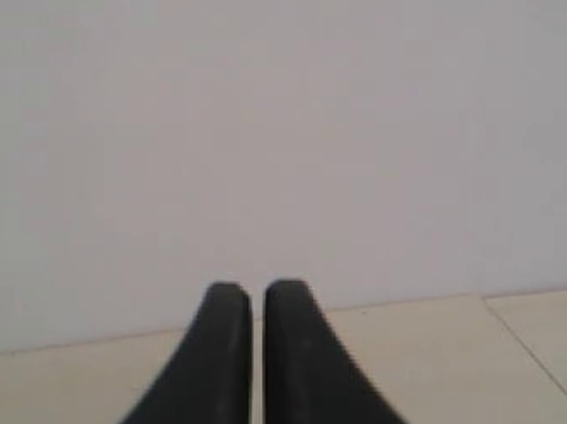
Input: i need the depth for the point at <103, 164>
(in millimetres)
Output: ~550mm
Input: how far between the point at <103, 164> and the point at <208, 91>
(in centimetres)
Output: ~8.5cm
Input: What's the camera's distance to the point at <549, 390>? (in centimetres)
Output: ~61.9cm
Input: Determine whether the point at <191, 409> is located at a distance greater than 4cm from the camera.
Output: yes
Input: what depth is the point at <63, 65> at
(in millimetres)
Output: ~510mm
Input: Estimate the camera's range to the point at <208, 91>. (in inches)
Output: ~21.5in
